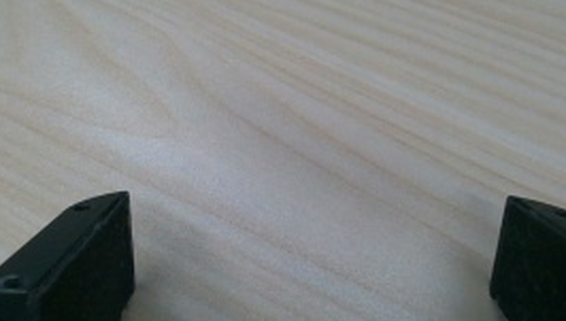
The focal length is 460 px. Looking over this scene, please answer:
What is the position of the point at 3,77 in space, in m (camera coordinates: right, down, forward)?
(-0.081, -0.024, 0.132)

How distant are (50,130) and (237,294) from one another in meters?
0.07

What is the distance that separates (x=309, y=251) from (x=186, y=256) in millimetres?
29

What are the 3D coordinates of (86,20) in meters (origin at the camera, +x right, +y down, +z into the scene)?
(-0.062, -0.044, 0.144)

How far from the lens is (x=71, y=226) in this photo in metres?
0.07

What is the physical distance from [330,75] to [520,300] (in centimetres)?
7.8

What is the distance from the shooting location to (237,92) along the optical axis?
0.431 feet

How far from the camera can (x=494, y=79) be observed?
137 mm

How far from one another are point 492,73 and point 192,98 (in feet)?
0.28

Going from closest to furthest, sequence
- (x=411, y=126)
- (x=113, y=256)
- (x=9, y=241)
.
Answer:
(x=113, y=256) < (x=9, y=241) < (x=411, y=126)

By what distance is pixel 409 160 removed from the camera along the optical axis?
0.12 meters

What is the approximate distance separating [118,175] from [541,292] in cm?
9.6

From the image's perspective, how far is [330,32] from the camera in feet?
0.47

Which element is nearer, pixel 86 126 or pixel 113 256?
pixel 113 256

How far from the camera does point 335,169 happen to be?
12.0cm

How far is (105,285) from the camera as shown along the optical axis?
0.251 ft

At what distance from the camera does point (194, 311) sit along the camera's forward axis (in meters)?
0.10

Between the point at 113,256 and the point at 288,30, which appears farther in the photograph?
the point at 288,30

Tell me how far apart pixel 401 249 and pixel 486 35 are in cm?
7.8

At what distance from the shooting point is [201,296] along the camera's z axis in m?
0.10

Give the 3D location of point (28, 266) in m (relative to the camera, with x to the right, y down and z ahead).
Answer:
(-0.035, 0.015, 0.062)

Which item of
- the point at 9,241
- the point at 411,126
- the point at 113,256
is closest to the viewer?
the point at 113,256

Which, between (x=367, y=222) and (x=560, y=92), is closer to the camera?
(x=367, y=222)
